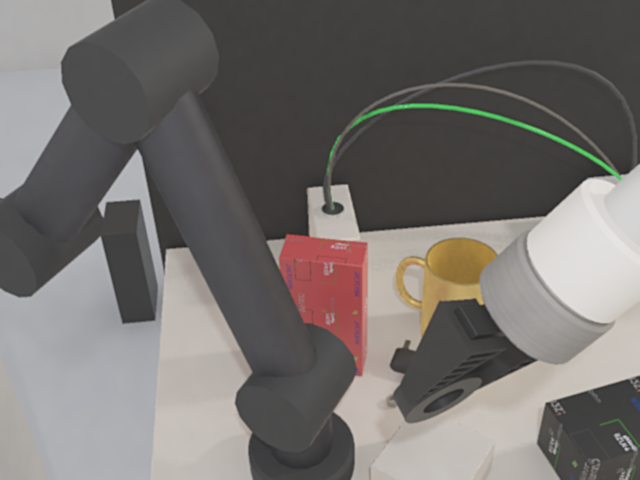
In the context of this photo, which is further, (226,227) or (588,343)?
(226,227)

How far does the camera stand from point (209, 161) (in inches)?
24.93

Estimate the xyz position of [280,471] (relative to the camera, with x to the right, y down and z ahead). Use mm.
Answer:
(-37, 219, 787)

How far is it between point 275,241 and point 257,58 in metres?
0.263

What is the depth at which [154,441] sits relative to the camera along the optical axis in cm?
86.2

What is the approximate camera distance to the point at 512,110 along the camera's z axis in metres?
1.034

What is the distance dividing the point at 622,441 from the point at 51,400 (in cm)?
164.9

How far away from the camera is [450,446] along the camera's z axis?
0.787m

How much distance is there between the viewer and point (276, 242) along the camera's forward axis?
111.1cm

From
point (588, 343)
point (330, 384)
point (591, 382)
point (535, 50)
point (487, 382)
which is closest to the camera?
point (588, 343)

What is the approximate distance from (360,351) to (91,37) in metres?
0.460

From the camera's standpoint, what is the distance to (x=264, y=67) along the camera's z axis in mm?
964

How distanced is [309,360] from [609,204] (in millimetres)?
338

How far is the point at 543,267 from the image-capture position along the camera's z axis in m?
0.474

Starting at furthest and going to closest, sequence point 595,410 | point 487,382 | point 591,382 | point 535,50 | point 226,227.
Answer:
point 535,50 → point 591,382 → point 595,410 → point 226,227 → point 487,382

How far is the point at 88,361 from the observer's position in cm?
219.3

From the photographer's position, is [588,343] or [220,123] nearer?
[588,343]

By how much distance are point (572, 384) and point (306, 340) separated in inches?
13.60

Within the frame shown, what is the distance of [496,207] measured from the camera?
1128 millimetres

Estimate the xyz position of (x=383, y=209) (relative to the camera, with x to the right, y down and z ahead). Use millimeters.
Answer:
(85, -41, 1110)

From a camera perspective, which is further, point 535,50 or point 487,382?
point 535,50

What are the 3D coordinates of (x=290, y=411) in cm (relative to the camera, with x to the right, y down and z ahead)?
(-2.5, 14.6, 70.9)

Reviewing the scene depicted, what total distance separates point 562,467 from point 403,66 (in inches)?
18.90
